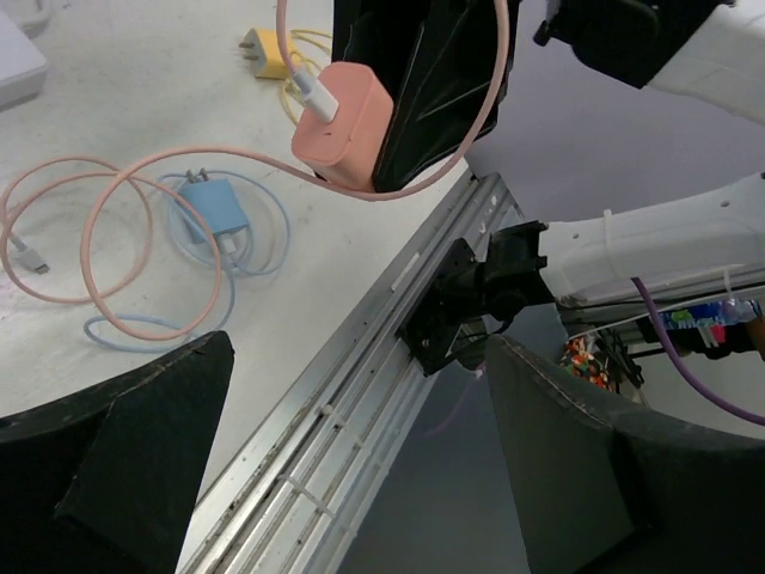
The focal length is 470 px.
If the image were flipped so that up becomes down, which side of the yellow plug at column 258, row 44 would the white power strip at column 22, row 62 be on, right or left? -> Left
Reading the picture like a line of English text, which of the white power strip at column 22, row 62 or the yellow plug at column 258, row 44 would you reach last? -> The yellow plug
